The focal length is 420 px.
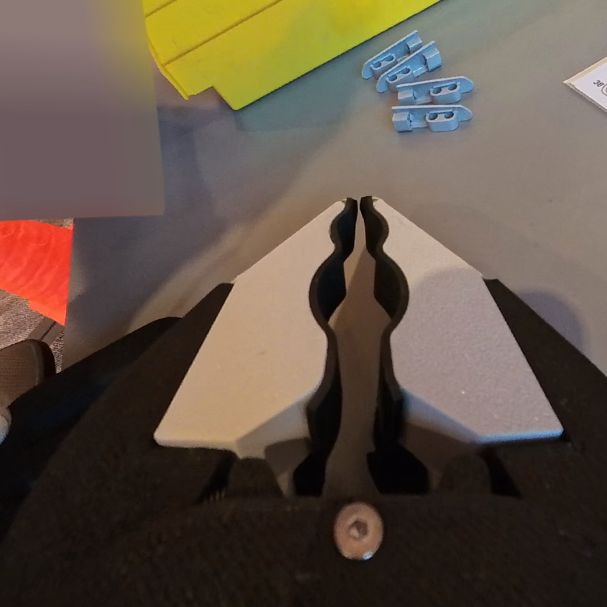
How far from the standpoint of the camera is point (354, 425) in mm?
160

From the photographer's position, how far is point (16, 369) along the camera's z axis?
1.336ft

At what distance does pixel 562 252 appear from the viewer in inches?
5.77

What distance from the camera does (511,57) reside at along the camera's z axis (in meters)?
0.192

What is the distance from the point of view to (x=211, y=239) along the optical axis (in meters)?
0.234

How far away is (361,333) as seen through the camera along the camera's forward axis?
0.173 meters

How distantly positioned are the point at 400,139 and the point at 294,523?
0.192 meters

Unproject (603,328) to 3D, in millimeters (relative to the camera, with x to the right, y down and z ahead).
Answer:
(102, 8, 132)

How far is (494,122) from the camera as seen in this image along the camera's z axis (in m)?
0.182

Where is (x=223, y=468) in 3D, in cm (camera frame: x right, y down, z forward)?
(-1.1, 2.3, 6.8)

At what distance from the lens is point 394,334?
0.082m

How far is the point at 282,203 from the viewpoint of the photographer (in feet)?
0.729

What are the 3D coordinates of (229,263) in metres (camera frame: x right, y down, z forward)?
(-0.035, -0.022, 0.220)

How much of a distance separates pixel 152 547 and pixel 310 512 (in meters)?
0.018
